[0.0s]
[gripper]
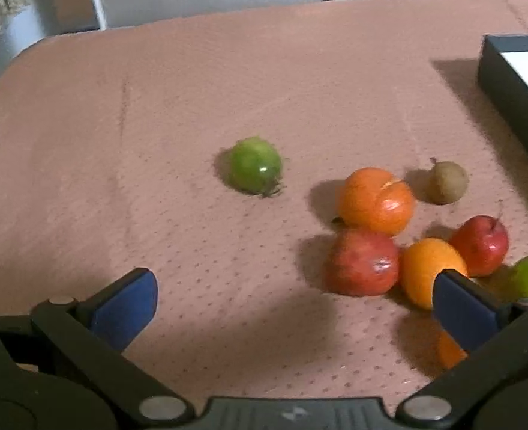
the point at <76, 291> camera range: 228 mm
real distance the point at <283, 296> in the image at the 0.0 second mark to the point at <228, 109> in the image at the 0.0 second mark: 159 mm
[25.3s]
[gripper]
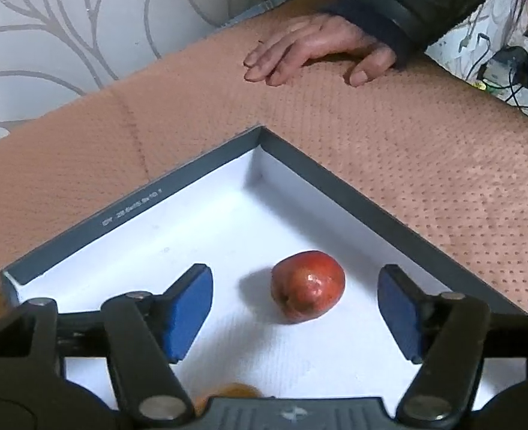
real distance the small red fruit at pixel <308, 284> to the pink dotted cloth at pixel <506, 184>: 179 mm
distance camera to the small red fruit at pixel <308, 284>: 205 mm
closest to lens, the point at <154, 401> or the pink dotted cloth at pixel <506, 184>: the point at <154, 401>
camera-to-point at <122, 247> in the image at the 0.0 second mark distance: 246 mm
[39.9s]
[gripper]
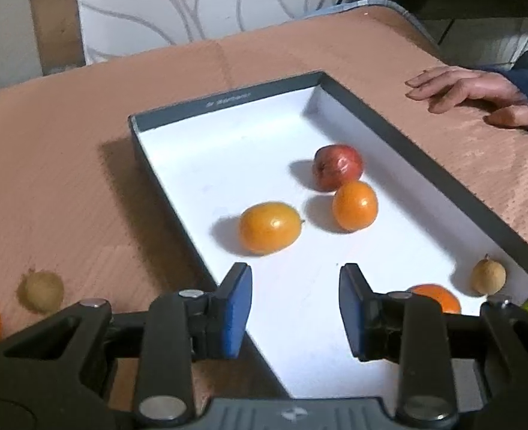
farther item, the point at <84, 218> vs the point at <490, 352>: the point at <84, 218>
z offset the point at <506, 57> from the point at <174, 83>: 521 mm
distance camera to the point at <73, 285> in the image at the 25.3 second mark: 228 mm
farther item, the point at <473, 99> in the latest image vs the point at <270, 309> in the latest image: the point at <473, 99> in the latest image
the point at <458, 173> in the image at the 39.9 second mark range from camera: 354 mm
